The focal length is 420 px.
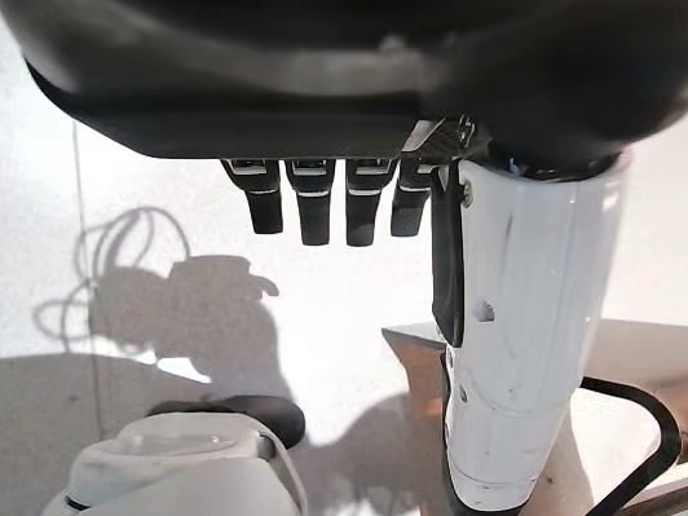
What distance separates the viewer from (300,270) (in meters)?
0.575

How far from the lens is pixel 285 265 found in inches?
22.40

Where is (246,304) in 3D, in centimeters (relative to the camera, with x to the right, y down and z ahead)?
(-12.6, 6.0, 53.9)

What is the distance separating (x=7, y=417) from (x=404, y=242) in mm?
526

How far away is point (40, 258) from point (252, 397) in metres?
0.290

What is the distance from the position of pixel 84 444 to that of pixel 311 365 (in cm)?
26.6

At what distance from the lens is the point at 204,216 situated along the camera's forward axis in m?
0.545

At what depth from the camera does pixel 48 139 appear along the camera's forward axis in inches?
19.78

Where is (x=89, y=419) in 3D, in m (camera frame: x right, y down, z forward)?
(-0.278, 0.177, 0.454)

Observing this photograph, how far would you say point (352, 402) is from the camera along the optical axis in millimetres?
559

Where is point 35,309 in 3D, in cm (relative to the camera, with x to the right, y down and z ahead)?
(-34.0, 5.7, 45.8)

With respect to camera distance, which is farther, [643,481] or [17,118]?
[17,118]

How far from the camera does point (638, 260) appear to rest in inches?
30.96

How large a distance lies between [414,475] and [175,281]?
40.7 cm

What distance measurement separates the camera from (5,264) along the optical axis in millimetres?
458

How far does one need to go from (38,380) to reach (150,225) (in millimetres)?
208

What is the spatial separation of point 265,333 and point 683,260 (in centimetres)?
82.1

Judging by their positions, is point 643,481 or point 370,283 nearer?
point 643,481

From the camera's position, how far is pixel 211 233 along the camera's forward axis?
54.4 cm

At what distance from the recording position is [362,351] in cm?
58.0
